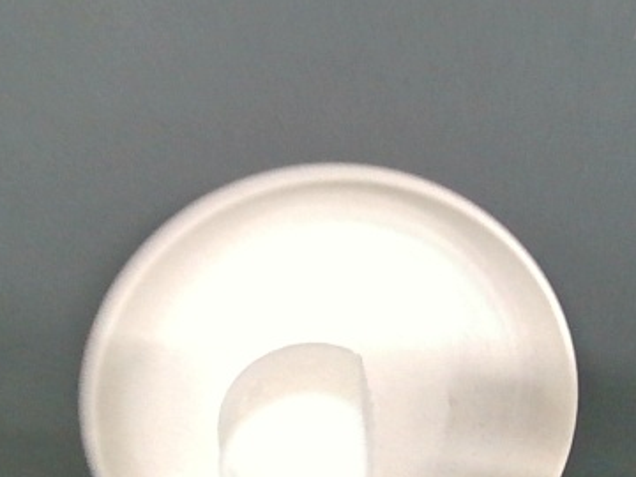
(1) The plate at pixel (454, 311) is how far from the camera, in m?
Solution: Roughly 0.285 metres from the viewpoint.
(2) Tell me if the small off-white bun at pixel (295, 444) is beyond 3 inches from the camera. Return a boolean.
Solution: true
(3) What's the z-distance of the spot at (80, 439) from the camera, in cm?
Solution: Roughly 30.6 centimetres.
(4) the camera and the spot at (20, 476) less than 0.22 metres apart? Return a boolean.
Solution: false
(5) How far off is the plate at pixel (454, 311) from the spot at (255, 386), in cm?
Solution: Looks like 13.9 centimetres.
